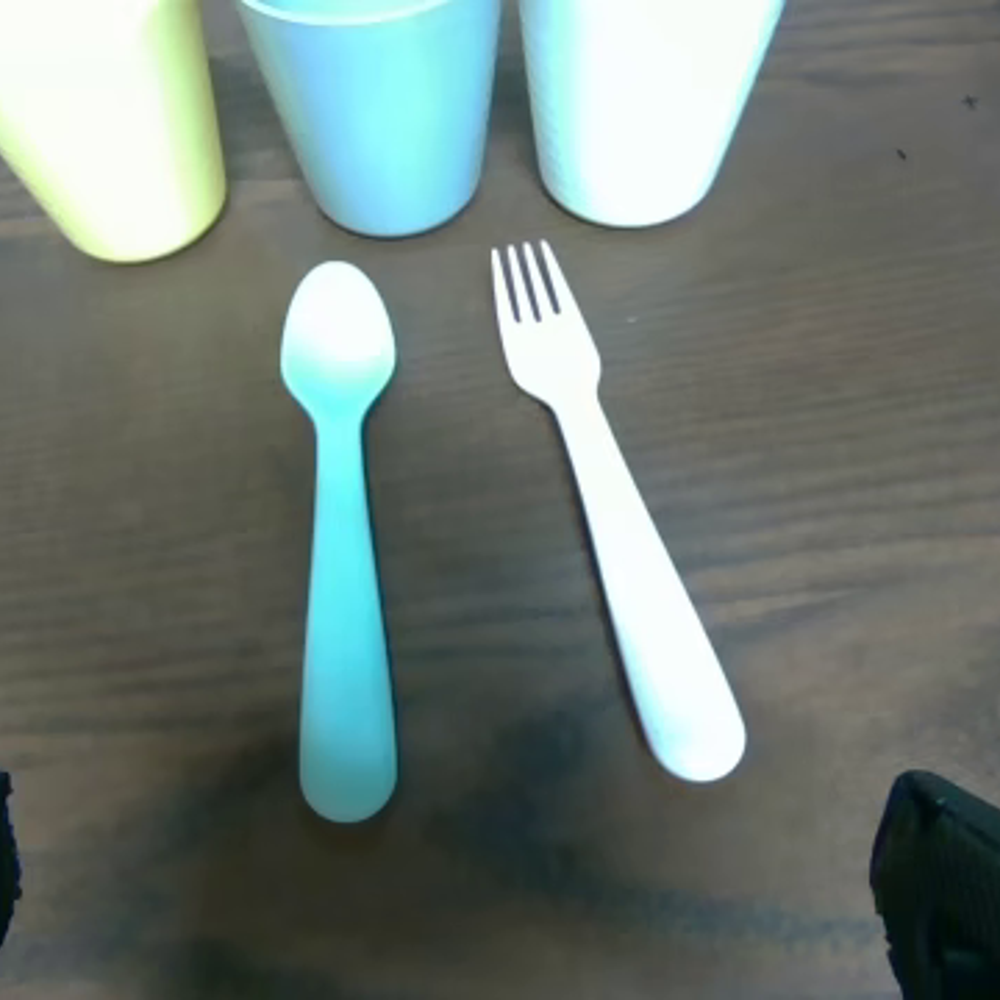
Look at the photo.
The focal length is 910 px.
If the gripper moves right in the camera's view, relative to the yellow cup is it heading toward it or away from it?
Away from it.
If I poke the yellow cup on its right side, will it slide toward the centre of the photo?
No.
